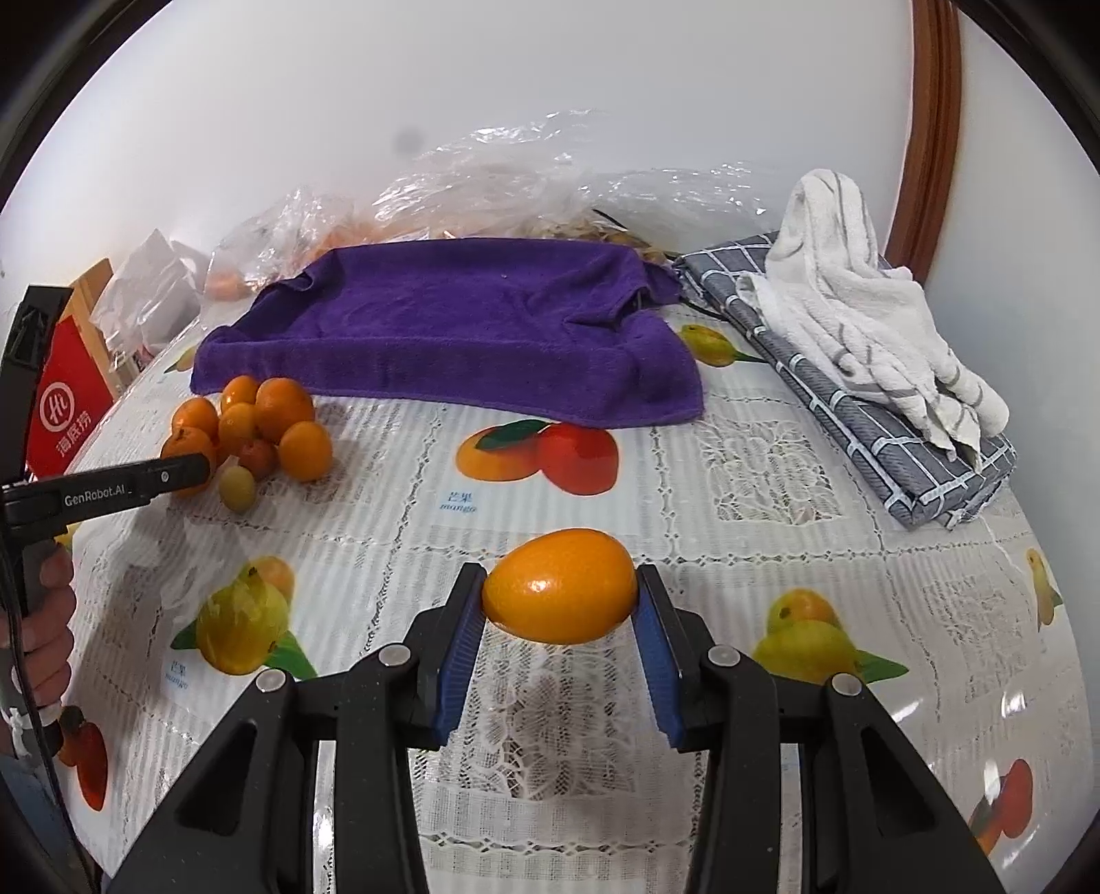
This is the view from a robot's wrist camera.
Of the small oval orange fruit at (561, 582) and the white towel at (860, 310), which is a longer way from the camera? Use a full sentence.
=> Measured from the camera, the farther of the small oval orange fruit at (561, 582) and the white towel at (860, 310) is the white towel.
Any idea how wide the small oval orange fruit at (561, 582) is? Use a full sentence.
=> To fit around the small oval orange fruit at (561, 582), the fingers should spread 4.0 cm.
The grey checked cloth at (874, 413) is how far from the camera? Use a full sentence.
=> The depth of the grey checked cloth at (874, 413) is 21.9 cm.
